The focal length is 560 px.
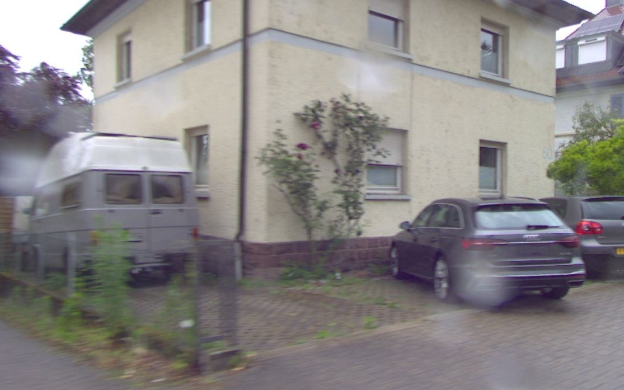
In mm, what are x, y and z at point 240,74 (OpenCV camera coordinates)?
(-1296, -2141, 10336)

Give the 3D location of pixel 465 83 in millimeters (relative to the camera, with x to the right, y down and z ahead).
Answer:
(3594, -2507, 12771)

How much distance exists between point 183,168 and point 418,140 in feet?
16.2

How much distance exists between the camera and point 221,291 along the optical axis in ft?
30.1

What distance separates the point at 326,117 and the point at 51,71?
50.2ft

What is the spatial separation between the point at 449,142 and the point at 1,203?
11.5 m

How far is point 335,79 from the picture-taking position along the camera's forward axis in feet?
34.3

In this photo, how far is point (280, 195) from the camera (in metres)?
9.72

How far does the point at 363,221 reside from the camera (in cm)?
1094

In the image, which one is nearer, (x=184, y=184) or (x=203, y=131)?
(x=184, y=184)

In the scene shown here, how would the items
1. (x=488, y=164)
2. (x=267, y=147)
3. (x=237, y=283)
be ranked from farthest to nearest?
1. (x=488, y=164)
2. (x=237, y=283)
3. (x=267, y=147)

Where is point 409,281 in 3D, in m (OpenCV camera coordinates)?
(1.74, 1.49, 9.79)

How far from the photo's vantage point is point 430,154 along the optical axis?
12083 mm

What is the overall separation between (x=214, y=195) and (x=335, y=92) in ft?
10.1

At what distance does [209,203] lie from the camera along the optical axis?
11294 mm

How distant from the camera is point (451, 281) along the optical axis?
23.6 feet

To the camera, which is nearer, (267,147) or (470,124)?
(267,147)

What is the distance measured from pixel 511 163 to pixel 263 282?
776cm

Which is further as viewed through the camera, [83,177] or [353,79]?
[353,79]

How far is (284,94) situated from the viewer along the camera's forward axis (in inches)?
384

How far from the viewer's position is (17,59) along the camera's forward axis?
74.9 feet

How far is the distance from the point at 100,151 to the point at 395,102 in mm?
5686

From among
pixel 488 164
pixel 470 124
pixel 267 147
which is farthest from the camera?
pixel 488 164
